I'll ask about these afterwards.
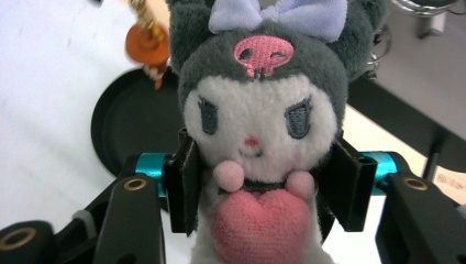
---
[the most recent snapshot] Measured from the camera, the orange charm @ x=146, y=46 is 19cm away.
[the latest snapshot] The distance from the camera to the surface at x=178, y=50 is 8cm.
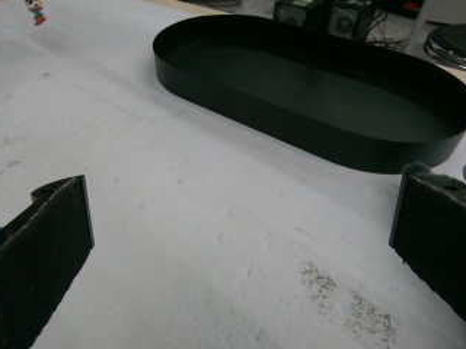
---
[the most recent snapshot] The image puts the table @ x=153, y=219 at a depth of 19cm.
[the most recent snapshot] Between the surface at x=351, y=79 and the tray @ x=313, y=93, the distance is 5cm.
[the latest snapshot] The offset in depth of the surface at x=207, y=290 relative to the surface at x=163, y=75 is -13cm.
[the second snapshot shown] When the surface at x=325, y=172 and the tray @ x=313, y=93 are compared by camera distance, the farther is the tray @ x=313, y=93.
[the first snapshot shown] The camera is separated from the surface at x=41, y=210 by 25cm.
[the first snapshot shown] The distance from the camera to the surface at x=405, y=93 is 115cm.
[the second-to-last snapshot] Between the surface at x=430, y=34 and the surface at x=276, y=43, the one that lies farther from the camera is the surface at x=430, y=34.
